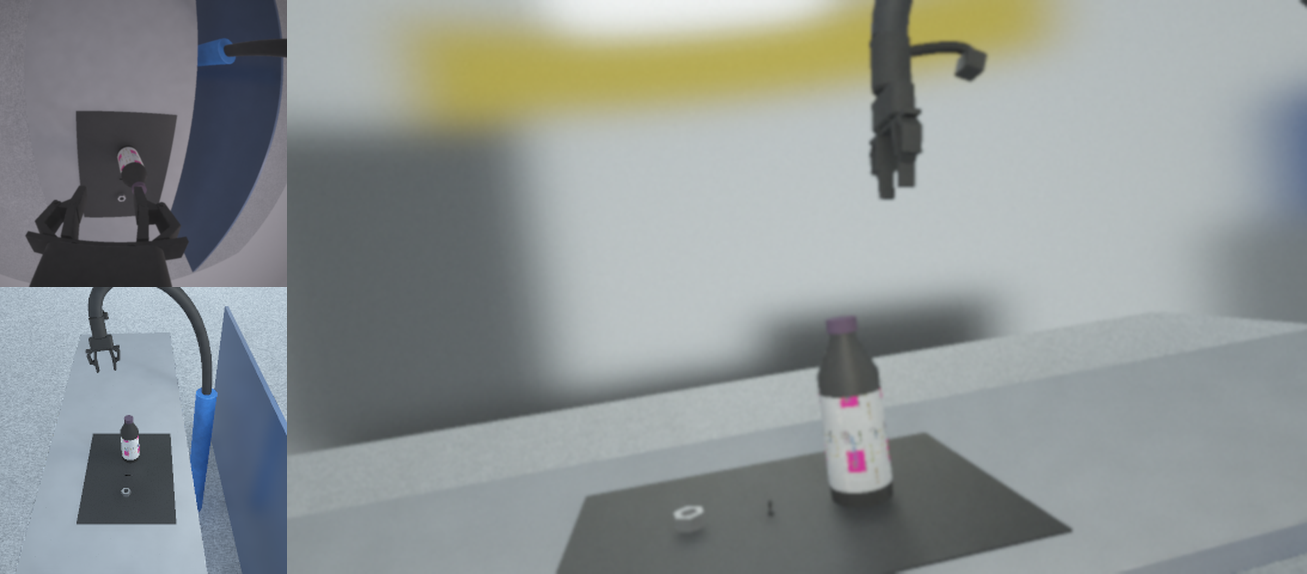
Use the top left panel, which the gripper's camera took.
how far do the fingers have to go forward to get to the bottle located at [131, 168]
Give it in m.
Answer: For the fingertips to be even with the bottle located at [131, 168], the arm must advance 0.181 meters.
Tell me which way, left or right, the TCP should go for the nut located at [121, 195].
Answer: In the photo, the nut located at [121, 195] is found to the right of the gripper.
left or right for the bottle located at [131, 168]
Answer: In this image, the bottle located at [131, 168] sits on the gripper's right.
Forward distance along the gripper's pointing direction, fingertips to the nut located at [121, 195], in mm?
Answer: Depth-wise, along the approach, the nut located at [121, 195] lies in front of the fingers by 315 millimeters.
